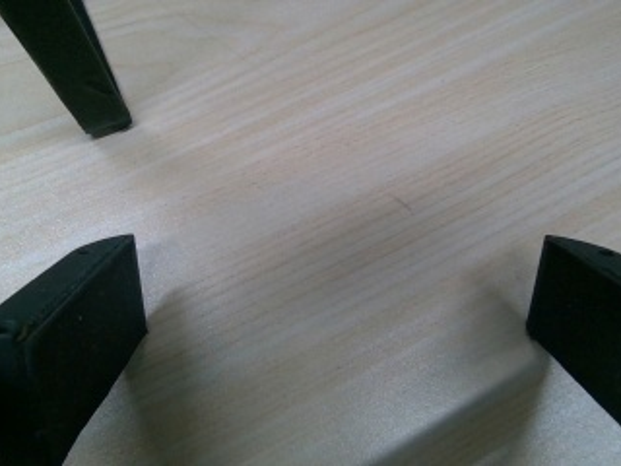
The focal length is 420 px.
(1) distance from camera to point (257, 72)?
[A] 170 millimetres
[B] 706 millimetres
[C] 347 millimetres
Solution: [A]
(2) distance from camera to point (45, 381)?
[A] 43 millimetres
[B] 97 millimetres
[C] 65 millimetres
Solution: [C]
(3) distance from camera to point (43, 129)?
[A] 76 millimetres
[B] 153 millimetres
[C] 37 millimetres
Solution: [B]
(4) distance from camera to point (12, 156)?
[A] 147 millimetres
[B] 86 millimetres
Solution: [A]
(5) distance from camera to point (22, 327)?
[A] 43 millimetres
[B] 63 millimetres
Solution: [B]
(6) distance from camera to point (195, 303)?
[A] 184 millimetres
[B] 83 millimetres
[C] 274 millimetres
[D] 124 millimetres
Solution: [D]
